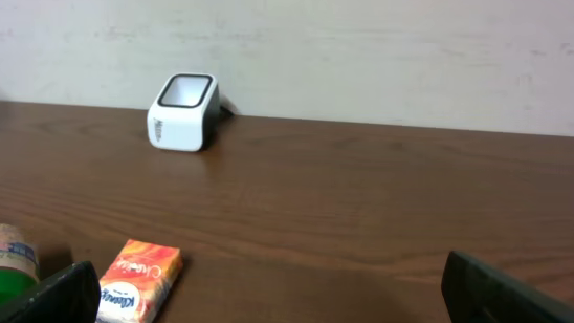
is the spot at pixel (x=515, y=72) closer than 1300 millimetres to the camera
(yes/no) Yes.
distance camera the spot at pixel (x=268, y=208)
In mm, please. 396 millimetres.
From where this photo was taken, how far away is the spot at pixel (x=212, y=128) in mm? 545 millimetres.
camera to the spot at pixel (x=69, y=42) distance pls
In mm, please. 614 millimetres.
